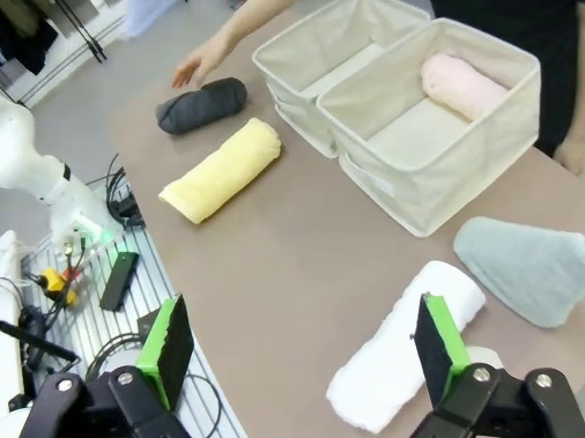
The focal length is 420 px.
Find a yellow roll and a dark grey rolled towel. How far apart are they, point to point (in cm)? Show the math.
Yellow roll: at (223, 169), depth ~ 71.2 cm
Dark grey rolled towel: at (201, 103), depth ~ 86.7 cm
Gap in the image plane ~ 16.8 cm
Depth gap = 86.7 - 71.2 = 15.5 cm
Distance = sqrt(gap in the image plane**2 + depth gap**2) = sqrt(16.8**2 + 15.5**2) = 22.9 cm
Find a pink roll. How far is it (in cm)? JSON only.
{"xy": [465, 84], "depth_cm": 61.4}
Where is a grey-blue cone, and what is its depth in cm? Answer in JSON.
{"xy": [531, 266], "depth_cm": 37.3}
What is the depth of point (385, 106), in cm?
69.1
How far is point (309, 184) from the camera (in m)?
0.707
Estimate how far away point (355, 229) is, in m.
0.624
